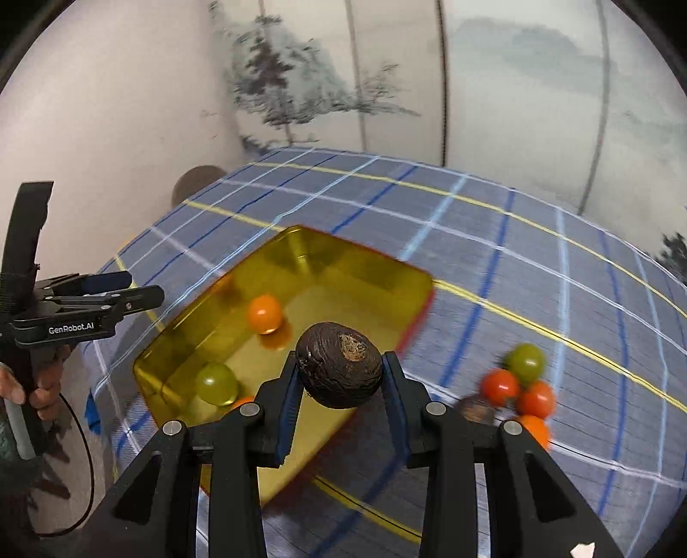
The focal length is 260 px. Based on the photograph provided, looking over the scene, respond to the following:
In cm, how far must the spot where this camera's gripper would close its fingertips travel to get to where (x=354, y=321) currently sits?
11.9

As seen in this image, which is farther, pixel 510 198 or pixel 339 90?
pixel 339 90

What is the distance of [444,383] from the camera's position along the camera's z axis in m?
0.20

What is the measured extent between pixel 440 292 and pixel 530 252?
0.16m

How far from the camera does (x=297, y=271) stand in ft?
0.99

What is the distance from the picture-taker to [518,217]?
1.138ft

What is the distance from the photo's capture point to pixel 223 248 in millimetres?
367

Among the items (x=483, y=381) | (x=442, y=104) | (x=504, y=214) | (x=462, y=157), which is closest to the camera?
(x=483, y=381)

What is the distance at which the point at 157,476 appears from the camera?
0.05 m

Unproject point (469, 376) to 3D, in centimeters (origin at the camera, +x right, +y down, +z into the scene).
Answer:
(10.8, 7.2, 19.6)

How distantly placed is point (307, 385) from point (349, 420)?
6.5cm

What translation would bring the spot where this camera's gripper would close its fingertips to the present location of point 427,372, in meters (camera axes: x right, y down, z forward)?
(0.071, 0.031, 0.076)

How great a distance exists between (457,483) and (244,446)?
5.7 cm

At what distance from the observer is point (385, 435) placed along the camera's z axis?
174mm

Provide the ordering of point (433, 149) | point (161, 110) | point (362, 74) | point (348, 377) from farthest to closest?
point (161, 110), point (362, 74), point (433, 149), point (348, 377)

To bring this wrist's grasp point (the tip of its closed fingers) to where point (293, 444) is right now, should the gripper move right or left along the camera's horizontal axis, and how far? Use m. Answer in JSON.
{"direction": "left", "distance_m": 0.038}

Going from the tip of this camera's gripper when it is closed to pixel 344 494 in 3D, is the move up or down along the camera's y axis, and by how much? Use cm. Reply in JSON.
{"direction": "down", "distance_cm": 10.6}

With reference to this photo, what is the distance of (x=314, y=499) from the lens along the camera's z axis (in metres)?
0.14

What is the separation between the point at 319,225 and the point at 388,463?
0.31 metres

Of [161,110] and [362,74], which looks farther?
[161,110]

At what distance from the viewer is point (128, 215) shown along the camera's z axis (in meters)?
1.20

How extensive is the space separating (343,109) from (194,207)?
909mm

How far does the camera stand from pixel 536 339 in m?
0.20

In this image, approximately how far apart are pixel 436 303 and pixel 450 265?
6.2 centimetres

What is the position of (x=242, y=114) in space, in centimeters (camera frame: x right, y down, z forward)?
(-65.4, -116.3, 136.7)

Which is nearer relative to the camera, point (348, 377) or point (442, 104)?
point (348, 377)

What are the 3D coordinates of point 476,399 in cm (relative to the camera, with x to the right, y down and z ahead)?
(9.7, 7.8, 16.0)
